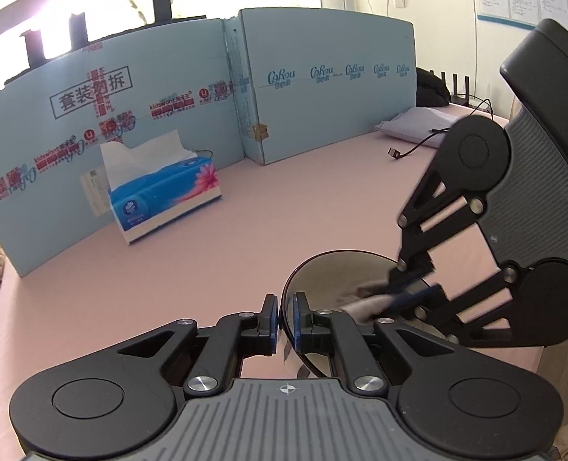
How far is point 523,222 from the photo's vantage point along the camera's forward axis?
0.10 metres

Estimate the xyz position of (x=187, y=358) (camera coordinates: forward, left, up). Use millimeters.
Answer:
(84, 33, -43)

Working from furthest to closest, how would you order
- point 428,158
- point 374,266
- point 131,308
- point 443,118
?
1. point 443,118
2. point 428,158
3. point 131,308
4. point 374,266

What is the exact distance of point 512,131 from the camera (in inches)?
3.66

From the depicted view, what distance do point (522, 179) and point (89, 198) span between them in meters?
0.49

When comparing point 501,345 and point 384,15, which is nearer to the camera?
point 501,345

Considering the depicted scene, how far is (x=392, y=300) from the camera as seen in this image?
16.6 cm

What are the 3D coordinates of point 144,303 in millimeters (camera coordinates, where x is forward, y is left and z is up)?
(251, 140, -72)

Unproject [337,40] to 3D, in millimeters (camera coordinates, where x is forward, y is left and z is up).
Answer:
(438, -99, 358)

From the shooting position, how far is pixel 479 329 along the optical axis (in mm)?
115

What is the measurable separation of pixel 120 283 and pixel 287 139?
359 mm

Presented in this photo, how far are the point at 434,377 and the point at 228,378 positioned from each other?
0.172ft

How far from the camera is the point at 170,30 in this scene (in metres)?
0.33

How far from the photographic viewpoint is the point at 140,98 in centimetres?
35.4

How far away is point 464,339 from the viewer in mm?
120

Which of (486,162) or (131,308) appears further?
(131,308)

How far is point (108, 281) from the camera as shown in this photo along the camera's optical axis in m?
0.28

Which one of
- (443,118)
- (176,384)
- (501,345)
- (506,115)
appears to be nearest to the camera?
(176,384)

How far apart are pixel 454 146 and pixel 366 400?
0.429 feet

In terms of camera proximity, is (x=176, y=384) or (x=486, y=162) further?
(x=486, y=162)

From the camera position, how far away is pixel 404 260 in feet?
0.53

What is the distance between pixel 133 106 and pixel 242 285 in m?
0.32

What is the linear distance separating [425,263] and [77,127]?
44.4 cm
